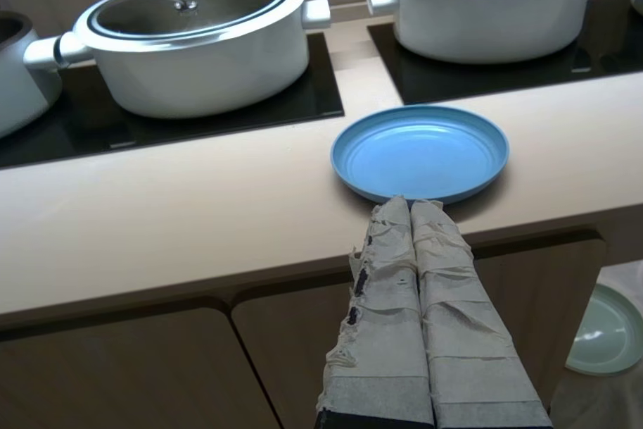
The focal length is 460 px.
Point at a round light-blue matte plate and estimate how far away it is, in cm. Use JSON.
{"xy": [418, 151], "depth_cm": 54.6}
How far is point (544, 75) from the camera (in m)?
0.68
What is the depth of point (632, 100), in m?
0.61
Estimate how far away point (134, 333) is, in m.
0.45
